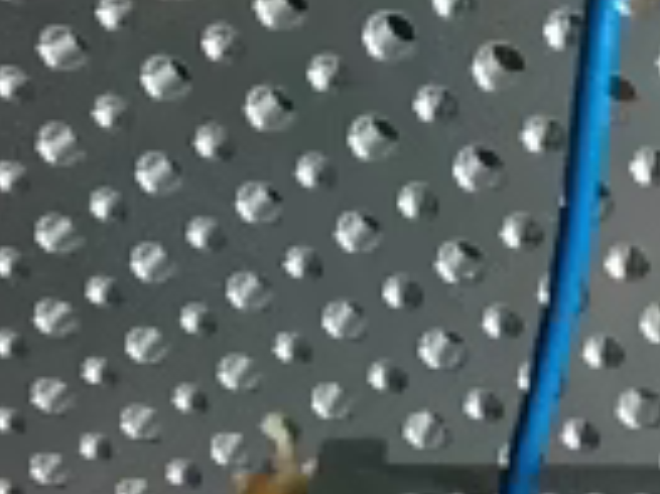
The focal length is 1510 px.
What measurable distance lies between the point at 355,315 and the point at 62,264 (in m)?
0.06

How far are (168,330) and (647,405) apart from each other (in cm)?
9.8

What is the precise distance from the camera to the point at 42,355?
0.33 m

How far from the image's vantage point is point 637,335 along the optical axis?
27.7 centimetres

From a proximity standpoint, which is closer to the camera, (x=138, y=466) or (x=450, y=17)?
(x=450, y=17)

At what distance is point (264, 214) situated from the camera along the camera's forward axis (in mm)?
295

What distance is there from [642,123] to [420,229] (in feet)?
0.16

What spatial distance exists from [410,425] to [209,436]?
0.04m

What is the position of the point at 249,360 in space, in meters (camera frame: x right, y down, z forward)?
(-0.016, 0.023, 0.313)

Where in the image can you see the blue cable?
(591, 93)

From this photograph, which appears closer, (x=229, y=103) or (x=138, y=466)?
(x=229, y=103)

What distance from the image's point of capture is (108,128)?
29.6 centimetres

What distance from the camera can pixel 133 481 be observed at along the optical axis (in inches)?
13.41

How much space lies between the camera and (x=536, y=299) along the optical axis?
281 mm

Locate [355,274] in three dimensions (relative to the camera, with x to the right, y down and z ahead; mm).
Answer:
(5, 5, 292)

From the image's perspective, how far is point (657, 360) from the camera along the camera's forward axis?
0.28m

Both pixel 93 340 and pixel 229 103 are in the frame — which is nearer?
pixel 229 103

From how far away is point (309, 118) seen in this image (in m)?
0.28
